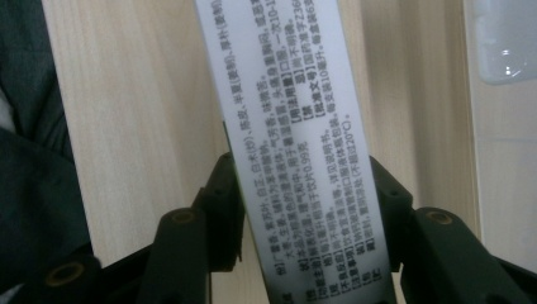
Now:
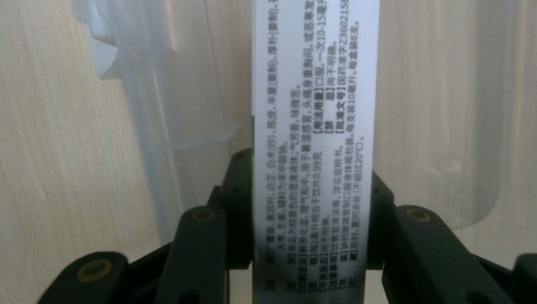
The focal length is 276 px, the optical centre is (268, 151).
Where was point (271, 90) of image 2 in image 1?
moved
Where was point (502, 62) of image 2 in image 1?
out of view
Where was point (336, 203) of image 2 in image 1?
moved
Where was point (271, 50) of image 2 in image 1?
moved
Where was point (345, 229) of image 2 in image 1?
moved
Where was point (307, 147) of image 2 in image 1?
moved
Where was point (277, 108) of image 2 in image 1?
moved
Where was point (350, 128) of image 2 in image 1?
moved
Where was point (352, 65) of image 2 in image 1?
moved
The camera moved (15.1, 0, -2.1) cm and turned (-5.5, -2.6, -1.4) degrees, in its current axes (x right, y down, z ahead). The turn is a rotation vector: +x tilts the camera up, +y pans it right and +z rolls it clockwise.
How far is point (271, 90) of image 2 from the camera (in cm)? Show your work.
Match in image 1: it moved, so can't triangulate
Depth ≈ 6.5 cm
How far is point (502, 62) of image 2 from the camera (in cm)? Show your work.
Match in image 1: out of view, so can't triangulate
Depth ≈ 17.0 cm
